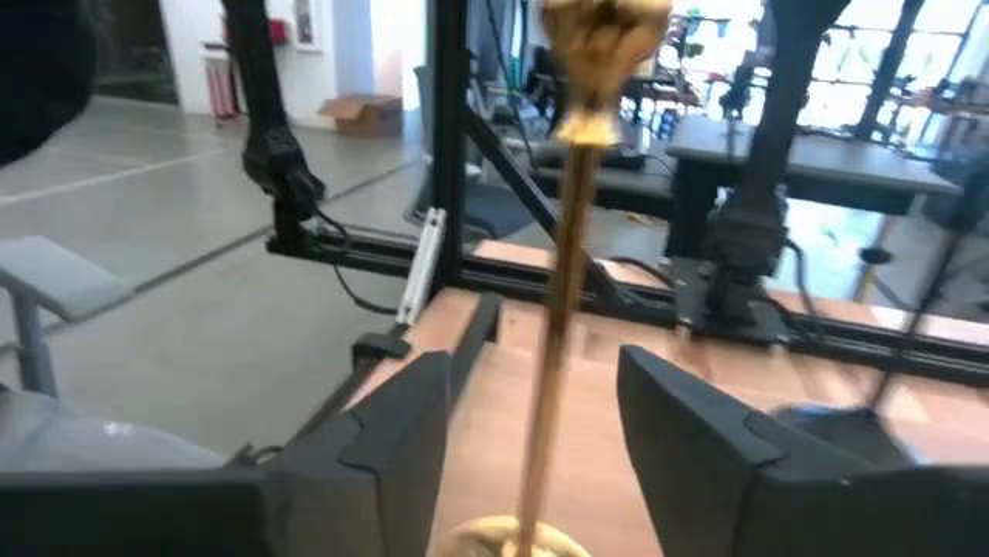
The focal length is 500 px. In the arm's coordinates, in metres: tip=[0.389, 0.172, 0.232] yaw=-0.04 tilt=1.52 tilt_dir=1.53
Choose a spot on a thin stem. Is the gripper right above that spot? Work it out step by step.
Thin stem: at (564, 232)
Where the gripper would land: (538, 365)
Error right in the image: about 0.003 m
Error up in the image: about 0.007 m
Image right, in the arm's axes = (cos(yaw), sin(yaw)) = (cos(-0.04), sin(-0.04)) = (0.999, -0.040)
Image up, in the arm's axes = (-sin(yaw), cos(yaw)) = (0.040, 0.999)
Move = error right * image right + error up * image up = 0.003 * (0.999, -0.040) + 0.007 * (0.040, 0.999) = (0.003, 0.007) m
Target = tip + move = (0.389, 0.172) + (0.003, 0.007) = (0.392, 0.179) m
Length of the move = sqrt(0.003^2 + 0.007^2) = 0.008 m
Lined up (within 0.02 m)? 0.008 < 0.02, so yes
